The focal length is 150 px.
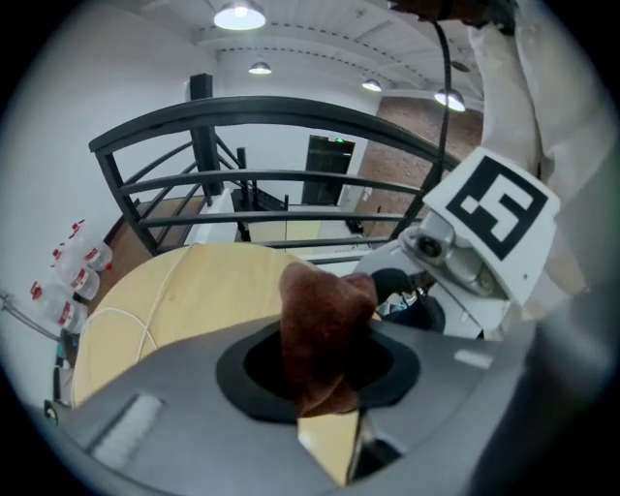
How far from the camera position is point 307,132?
3145 mm

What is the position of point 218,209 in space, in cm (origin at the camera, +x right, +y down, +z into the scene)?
(-79.4, -25.6, 112.8)

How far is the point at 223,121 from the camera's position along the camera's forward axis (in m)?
0.281

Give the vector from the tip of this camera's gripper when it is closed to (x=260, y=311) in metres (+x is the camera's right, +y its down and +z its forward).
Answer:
(-0.080, 0.050, 0.080)

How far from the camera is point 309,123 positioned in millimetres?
323

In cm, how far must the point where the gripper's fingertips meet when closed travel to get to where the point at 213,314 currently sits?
16.7

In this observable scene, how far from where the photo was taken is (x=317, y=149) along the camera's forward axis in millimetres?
3669

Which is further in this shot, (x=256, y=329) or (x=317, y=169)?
(x=317, y=169)

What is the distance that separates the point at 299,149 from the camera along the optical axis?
340.5cm

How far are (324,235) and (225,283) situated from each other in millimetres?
3633

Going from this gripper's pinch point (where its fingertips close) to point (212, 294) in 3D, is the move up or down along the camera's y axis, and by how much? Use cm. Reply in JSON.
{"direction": "down", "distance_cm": 3.1}

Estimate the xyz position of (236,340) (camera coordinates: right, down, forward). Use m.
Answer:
(-0.039, 0.053, 0.063)

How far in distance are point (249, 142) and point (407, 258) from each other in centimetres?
392.7

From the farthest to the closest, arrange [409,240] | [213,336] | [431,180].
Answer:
[431,180] > [409,240] > [213,336]

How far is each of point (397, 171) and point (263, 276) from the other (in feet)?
13.654

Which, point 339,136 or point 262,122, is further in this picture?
point 339,136

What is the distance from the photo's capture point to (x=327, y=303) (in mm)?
75

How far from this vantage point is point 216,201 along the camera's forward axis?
1193mm

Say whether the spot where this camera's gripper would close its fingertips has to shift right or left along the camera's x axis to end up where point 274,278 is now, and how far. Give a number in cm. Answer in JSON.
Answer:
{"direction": "left", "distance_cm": 6.6}

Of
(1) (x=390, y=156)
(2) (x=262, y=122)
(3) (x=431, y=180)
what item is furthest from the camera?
(1) (x=390, y=156)

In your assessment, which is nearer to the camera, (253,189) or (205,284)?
(205,284)

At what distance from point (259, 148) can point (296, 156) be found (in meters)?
0.975

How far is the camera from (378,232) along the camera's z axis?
12.402 feet

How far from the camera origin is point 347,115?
312mm

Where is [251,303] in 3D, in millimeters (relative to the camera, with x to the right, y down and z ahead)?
(-86, 94, 195)

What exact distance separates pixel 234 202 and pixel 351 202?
10.922 ft

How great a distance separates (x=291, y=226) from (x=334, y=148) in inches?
108.08
